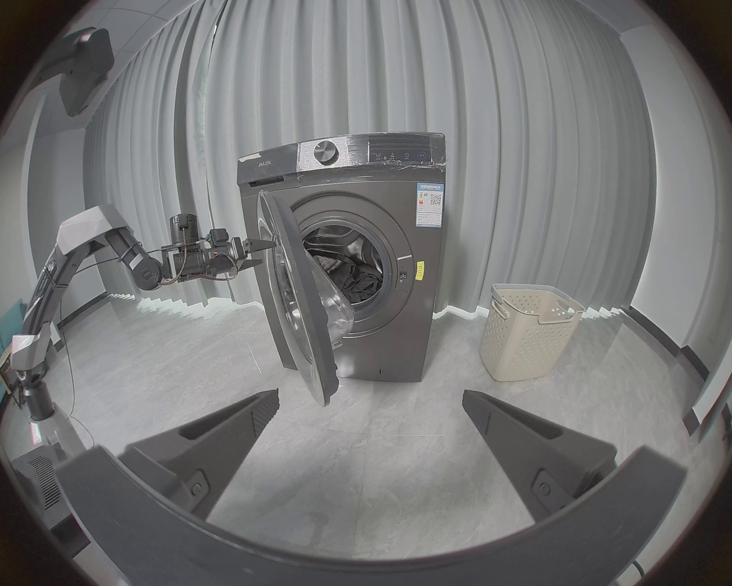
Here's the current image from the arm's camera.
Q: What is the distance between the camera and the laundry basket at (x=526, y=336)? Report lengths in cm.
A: 58.1 centimetres
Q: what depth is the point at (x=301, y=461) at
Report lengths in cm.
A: 47.1 centimetres
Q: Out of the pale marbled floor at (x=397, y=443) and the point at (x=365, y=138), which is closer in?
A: the point at (x=365, y=138)
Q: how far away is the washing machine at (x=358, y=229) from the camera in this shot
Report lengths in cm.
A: 51.1 centimetres
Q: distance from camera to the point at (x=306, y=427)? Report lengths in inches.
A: 22.9 inches
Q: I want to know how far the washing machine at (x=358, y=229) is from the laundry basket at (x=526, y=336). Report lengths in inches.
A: 26.8 inches
